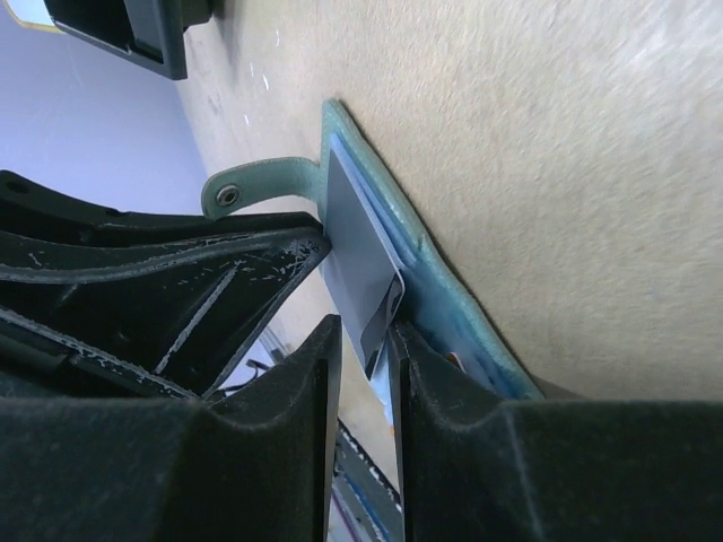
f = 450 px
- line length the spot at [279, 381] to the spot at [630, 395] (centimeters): 6.3
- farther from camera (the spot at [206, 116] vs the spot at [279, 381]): spot at [206, 116]
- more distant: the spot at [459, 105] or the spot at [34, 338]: spot at [34, 338]
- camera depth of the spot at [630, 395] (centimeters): 7.2
